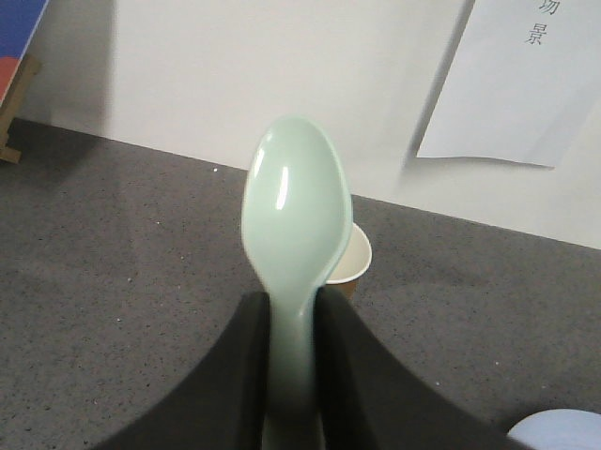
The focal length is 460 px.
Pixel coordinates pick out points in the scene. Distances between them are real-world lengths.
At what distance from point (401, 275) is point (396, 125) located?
0.699 feet

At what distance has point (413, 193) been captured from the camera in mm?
702

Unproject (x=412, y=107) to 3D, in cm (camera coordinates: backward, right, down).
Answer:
(-62.3, 16.4, -13.0)

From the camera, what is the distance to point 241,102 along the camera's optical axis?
2.149 ft

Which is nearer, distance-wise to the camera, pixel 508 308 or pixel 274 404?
pixel 274 404

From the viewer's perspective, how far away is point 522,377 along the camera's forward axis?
1.498ft

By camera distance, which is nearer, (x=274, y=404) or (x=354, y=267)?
(x=274, y=404)

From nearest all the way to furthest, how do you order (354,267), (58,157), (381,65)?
1. (354,267)
2. (381,65)
3. (58,157)

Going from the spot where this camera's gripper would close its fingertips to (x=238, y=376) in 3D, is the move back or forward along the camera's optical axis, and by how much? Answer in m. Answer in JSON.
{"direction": "back", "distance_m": 0.042}

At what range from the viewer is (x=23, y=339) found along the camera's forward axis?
429 mm

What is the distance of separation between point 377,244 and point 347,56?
24.4cm

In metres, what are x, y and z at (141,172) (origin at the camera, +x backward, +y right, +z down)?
(-0.663, -0.211, -0.046)

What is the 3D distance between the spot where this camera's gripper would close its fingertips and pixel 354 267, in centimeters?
27.6

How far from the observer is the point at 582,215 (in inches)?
26.87

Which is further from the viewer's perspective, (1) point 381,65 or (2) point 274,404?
(1) point 381,65

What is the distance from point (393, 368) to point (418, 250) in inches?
21.00

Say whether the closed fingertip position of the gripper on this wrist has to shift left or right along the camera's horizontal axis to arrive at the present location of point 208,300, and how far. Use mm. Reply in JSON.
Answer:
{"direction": "left", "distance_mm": 86}

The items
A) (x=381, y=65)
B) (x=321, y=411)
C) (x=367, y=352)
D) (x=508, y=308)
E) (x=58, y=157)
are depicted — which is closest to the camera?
(x=367, y=352)

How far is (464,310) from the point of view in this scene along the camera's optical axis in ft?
1.706

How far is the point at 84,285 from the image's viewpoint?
0.487 m

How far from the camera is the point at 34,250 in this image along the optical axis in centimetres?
51.9

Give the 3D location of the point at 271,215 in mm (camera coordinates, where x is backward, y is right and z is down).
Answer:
(-129, -5, 3)

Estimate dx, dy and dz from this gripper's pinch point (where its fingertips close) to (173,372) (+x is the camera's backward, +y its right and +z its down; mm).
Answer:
(-298, -104, 121)

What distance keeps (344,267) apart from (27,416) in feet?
0.924

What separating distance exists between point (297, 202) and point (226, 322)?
1.198 feet

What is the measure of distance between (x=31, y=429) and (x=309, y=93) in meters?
0.481

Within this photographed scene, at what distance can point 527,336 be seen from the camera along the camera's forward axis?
501mm
